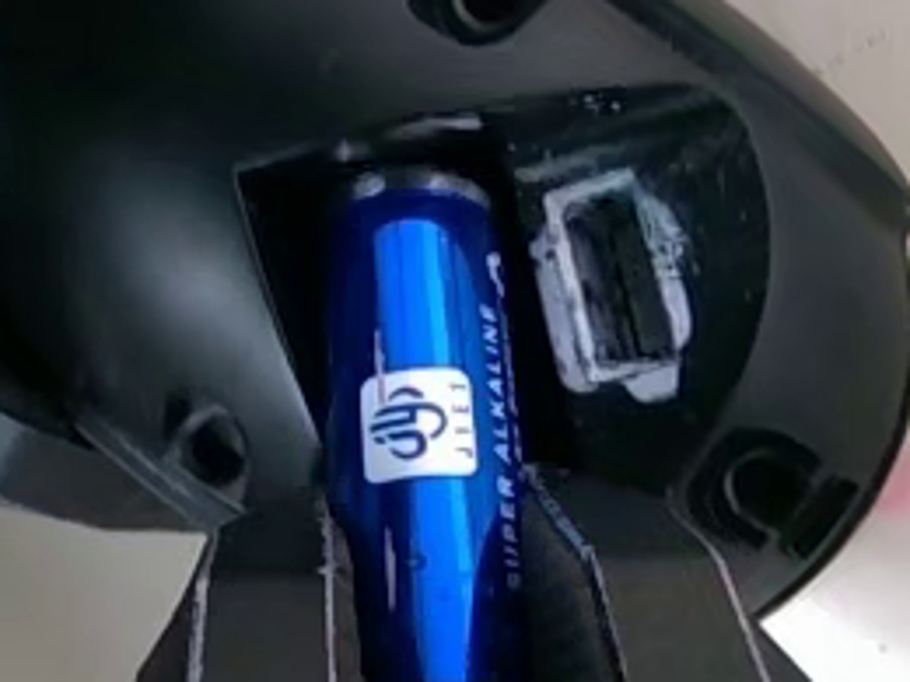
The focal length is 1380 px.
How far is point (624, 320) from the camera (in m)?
0.104
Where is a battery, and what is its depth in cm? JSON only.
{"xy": [425, 449], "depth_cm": 9.6}
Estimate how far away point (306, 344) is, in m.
0.105
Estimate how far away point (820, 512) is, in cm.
10.9
